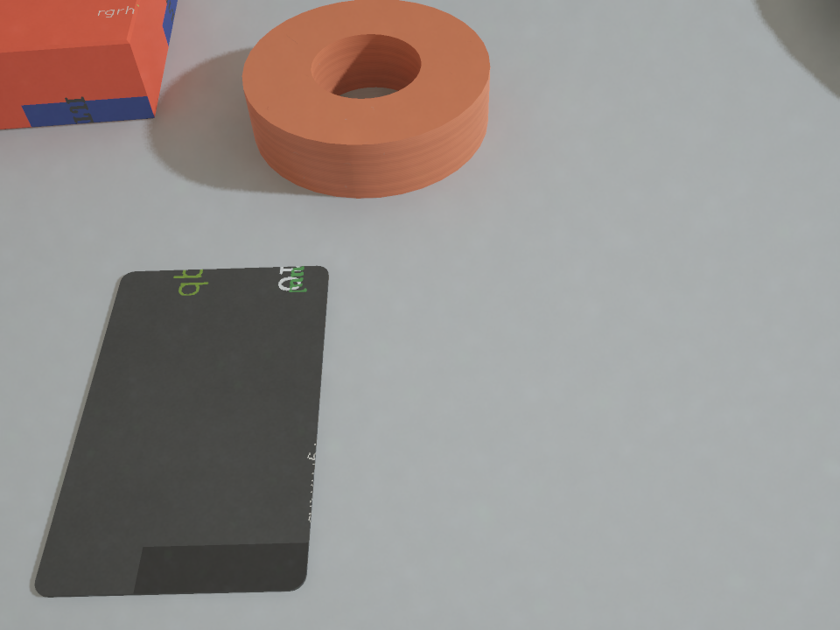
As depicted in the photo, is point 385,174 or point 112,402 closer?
point 112,402

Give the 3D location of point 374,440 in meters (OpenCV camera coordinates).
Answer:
(-0.010, 0.028, 0.185)

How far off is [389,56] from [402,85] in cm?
1.0

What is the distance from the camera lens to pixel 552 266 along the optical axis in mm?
217

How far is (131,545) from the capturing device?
17.0cm

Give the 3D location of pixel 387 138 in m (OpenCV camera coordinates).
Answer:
(-0.009, -0.047, 0.222)

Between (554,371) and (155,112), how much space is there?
0.152 metres

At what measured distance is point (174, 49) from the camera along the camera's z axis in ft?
0.935

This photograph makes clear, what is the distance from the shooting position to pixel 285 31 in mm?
256

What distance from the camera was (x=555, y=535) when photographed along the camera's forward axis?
17.0cm

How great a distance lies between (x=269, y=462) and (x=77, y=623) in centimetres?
4.8

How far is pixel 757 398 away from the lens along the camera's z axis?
18.9 centimetres

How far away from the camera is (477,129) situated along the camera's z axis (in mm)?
240

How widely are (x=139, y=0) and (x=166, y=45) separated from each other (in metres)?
0.028

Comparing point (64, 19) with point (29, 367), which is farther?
point (64, 19)

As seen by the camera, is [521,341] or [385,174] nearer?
[521,341]

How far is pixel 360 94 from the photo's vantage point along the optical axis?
0.871 feet
